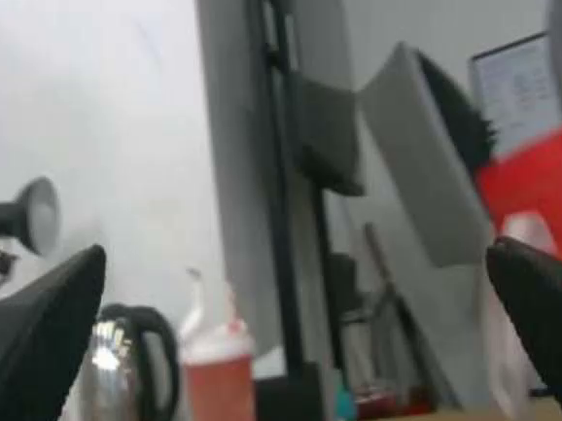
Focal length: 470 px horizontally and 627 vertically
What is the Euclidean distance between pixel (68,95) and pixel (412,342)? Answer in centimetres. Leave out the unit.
256.8
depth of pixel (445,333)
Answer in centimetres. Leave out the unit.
320.2
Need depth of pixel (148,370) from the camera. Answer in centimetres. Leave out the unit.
93.7
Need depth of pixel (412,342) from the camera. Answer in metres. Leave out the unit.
3.106
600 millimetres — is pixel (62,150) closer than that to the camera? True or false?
false
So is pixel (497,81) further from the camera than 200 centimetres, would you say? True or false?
true
